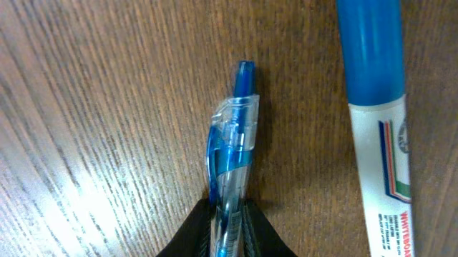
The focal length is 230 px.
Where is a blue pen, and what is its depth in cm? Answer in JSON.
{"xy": [234, 118], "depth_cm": 7.8}
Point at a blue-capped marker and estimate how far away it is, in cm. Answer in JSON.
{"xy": [369, 17], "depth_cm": 6.2}
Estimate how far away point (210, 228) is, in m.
0.092
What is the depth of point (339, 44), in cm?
7.5
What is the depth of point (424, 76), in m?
0.081
